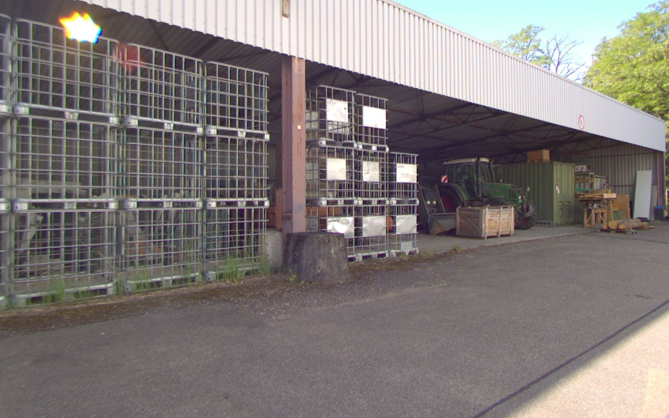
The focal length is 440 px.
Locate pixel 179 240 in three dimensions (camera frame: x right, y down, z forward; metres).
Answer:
(-2.87, 0.55, 8.20)

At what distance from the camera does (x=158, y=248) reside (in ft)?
26.0

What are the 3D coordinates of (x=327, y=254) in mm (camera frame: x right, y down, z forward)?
(-111, 710, 7312)

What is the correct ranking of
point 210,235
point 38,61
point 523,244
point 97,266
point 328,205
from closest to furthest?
point 38,61, point 97,266, point 210,235, point 328,205, point 523,244

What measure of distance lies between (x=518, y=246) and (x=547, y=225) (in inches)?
331

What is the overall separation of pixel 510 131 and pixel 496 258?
16732 millimetres

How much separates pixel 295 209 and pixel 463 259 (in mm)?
4078

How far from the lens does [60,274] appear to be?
6.89m

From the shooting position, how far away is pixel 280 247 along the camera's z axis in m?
8.54

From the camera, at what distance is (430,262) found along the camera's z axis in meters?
9.46

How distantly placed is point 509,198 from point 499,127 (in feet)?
27.2

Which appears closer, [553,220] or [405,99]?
[405,99]

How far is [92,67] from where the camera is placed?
591cm

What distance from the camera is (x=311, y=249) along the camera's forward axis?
24.1 feet

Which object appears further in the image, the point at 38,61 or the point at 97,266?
the point at 97,266

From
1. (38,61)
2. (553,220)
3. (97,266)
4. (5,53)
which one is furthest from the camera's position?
(553,220)

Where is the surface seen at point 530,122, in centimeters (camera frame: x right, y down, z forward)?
(1064, -451, 2400)

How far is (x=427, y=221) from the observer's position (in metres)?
16.3

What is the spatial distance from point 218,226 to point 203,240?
1.91 feet

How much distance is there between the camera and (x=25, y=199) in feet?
17.8

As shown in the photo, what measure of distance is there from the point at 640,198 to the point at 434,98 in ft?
54.5

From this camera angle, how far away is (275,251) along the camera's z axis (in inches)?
332

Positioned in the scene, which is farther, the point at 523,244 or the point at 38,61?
the point at 523,244
